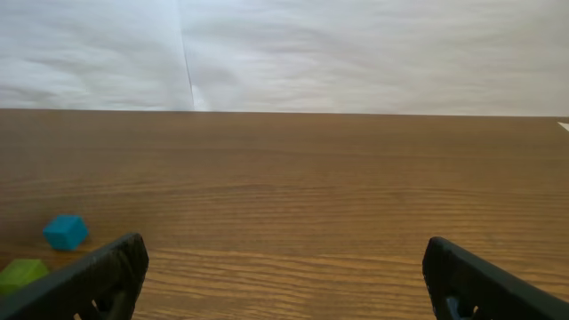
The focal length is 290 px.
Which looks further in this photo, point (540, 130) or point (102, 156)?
point (540, 130)

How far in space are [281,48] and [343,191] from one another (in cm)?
31.7

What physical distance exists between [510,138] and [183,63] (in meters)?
0.645

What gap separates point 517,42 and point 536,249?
411 mm

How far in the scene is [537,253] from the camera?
0.312 metres

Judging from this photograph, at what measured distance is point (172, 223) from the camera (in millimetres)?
355

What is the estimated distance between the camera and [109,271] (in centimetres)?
7.9

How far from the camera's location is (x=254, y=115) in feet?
2.051

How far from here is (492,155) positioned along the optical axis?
48.3 centimetres

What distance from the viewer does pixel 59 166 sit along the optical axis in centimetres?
46.5

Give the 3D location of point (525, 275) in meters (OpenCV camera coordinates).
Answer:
(0.243, 0.112, 0.290)

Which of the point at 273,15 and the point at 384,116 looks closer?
the point at 273,15

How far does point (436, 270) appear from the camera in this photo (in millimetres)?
90

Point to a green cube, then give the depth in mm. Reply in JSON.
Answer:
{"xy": [21, 273], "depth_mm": 261}

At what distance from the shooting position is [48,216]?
36.7 centimetres

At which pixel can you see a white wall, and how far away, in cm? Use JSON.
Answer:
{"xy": [356, 53], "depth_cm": 55.8}

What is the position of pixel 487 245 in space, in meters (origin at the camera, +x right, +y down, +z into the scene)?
(0.228, 0.092, 0.322)

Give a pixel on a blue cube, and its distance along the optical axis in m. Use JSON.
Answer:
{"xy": [66, 232], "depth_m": 0.311}

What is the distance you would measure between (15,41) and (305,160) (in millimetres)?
644

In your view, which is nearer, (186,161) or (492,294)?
(492,294)
